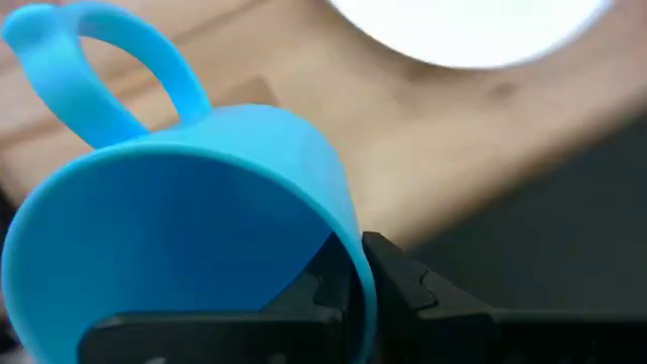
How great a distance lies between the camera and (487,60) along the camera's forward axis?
0.225m

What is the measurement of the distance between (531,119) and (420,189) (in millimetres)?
107

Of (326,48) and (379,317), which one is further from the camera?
(326,48)

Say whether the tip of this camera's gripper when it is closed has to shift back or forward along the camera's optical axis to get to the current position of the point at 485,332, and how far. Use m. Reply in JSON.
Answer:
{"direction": "back", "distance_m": 0.073}

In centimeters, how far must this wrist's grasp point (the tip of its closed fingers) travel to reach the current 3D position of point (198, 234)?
7.0

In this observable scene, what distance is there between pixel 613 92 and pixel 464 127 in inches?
5.08

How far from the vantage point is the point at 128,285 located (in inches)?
4.36

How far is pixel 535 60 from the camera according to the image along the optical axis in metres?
0.257

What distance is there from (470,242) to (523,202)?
54 millimetres

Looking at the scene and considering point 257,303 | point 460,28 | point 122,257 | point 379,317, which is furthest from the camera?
point 460,28

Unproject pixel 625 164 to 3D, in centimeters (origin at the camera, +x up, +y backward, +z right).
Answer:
(1.8, -27.0, 24.9)

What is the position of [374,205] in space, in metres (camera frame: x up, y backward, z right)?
(-0.016, -0.260, 0.038)

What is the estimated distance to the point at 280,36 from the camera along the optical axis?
0.788ft

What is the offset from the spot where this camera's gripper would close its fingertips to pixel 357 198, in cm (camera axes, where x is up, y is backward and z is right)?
(0.9, -14.9, 1.4)

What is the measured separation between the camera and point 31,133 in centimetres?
23.5

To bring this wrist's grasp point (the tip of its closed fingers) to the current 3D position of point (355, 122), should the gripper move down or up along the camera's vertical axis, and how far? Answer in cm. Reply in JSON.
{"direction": "up", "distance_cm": 6.7}

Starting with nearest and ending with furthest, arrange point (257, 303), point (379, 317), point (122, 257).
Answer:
1. point (379, 317)
2. point (122, 257)
3. point (257, 303)

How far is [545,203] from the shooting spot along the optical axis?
26.8cm

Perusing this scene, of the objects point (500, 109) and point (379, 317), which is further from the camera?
point (500, 109)

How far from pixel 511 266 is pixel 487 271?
0.81 inches

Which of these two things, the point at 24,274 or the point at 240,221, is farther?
the point at 240,221

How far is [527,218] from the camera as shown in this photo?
269mm

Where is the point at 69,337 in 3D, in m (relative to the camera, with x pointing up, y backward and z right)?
(-0.042, -0.091, -0.072)

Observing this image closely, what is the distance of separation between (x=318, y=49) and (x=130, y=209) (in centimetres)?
18.2

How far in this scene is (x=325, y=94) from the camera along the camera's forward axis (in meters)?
0.247

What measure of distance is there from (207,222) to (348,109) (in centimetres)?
14.8

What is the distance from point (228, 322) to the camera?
0.114 ft
